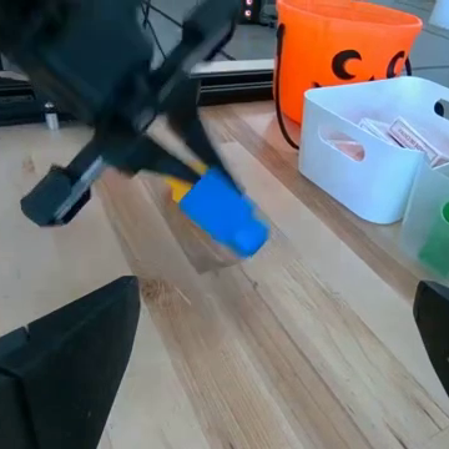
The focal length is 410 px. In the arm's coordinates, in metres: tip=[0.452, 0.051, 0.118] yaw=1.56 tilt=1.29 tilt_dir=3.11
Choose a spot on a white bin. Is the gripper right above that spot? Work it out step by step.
White bin: pixel (369, 182)
Spot straight below the gripper: below the picture
Offset right in the picture ≈ 0.109 m
Offset up in the picture ≈ 0.234 m
Picture right, in the arm's axes = (cos(yaw), sin(yaw)) = (cos(1.56), sin(1.56)) = (0.011, 1.000)
Picture up, in the arm's axes = (-sin(yaw), cos(yaw)) = (-1.000, 0.011)
Move = offset right · picture right + offset up · picture up = 0.109 · (0.011, 1.000) + 0.234 · (-1.000, 0.011) = (-0.233, 0.112) m
Target = tip + move = (0.452, 0.051) + (-0.233, 0.112) = (0.219, 0.163) m
Length of the move = √((-0.233)² + 0.112²) = 0.259 m
Lined up (within 0.02 m)? 0.259 ≥ 0.02, so no
